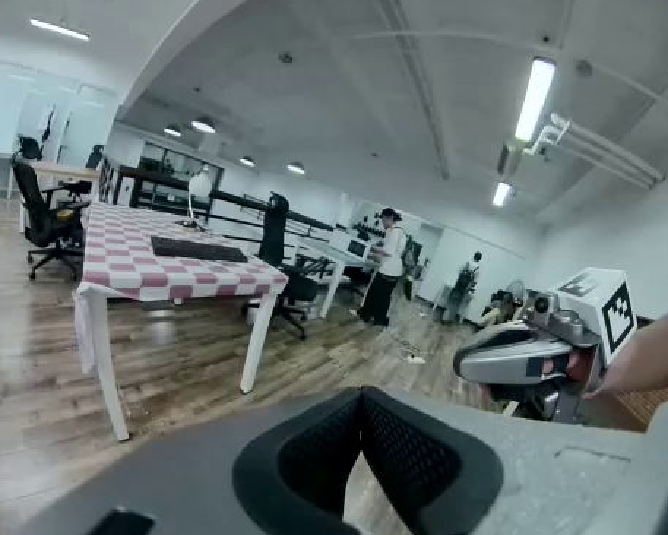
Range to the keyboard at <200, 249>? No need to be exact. approx. 94cm
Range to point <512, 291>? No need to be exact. approx. 426cm
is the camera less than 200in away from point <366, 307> yes
